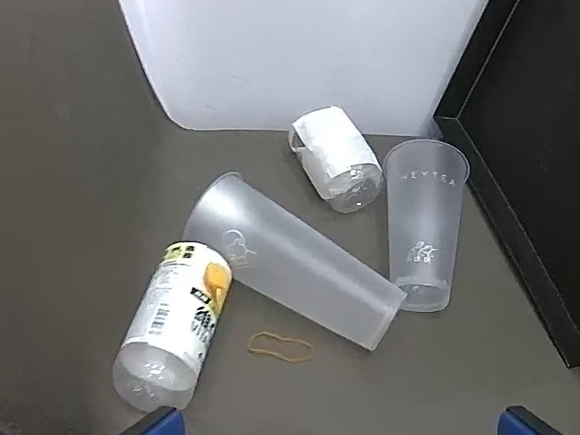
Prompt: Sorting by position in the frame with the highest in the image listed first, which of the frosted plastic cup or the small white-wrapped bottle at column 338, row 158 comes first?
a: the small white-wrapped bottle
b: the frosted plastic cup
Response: a: the small white-wrapped bottle

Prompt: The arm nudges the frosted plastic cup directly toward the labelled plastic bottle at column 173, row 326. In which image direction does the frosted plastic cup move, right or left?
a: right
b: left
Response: b: left

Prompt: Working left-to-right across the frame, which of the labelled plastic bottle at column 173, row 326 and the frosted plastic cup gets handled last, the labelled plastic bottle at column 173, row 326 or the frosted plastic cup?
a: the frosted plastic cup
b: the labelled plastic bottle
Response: a: the frosted plastic cup

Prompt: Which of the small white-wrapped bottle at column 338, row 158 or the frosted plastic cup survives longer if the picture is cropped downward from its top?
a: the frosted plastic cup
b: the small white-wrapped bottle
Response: a: the frosted plastic cup

